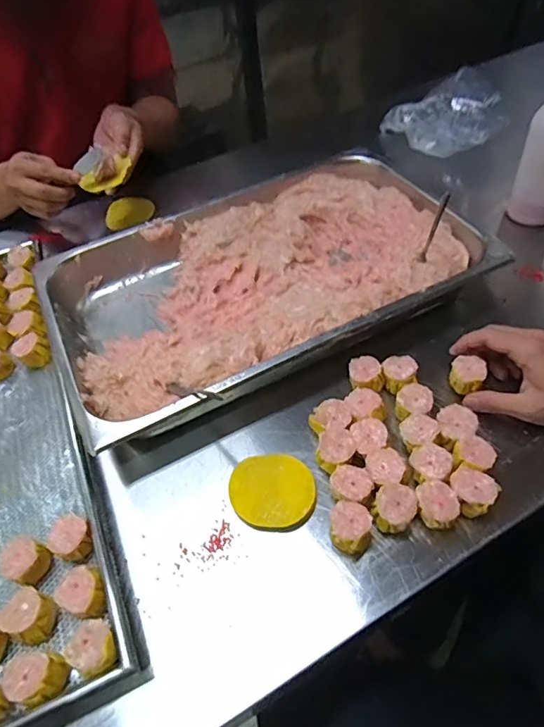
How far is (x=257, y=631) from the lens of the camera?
40.0cm

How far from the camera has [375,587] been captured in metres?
0.418

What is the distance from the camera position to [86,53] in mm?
860

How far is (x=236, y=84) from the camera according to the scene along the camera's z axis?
142.5cm

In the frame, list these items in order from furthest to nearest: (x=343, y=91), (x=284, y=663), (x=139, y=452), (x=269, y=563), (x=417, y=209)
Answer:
(x=343, y=91) → (x=417, y=209) → (x=139, y=452) → (x=269, y=563) → (x=284, y=663)

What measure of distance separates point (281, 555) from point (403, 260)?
373 mm

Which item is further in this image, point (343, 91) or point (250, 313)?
point (343, 91)

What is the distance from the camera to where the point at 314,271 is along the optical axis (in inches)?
25.41

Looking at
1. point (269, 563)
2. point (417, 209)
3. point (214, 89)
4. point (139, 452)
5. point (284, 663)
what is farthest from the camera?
point (214, 89)

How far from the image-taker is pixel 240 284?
640mm

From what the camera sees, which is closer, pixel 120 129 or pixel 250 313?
pixel 250 313

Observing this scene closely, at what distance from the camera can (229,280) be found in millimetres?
646

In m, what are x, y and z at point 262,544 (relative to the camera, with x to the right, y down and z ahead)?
(-0.009, 0.168, 0.451)

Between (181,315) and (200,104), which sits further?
(200,104)

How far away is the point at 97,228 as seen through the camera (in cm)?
90.4

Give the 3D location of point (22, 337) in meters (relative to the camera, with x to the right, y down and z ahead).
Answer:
(-0.311, -0.032, 0.603)

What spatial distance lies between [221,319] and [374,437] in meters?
0.248

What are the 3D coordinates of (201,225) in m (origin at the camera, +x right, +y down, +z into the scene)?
(-0.101, -0.197, 0.690)

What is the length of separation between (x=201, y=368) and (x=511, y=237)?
1.686 feet

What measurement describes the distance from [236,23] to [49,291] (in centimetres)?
101.4

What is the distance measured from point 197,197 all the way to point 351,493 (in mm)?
765

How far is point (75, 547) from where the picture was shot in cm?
42.6

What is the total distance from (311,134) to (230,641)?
5.810ft
